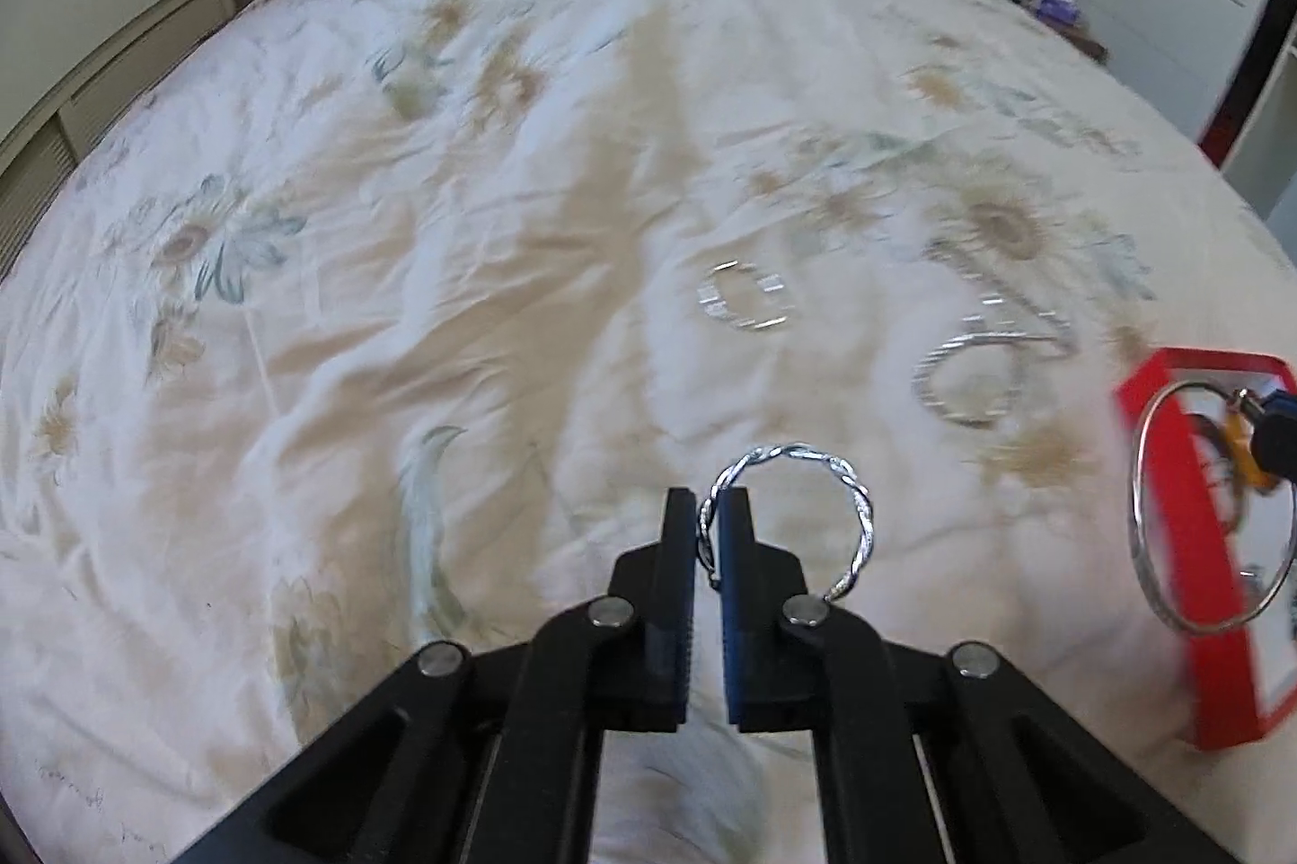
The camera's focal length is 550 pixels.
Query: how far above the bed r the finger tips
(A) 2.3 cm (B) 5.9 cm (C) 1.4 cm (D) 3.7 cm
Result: B
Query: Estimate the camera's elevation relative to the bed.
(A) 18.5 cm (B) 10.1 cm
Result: A
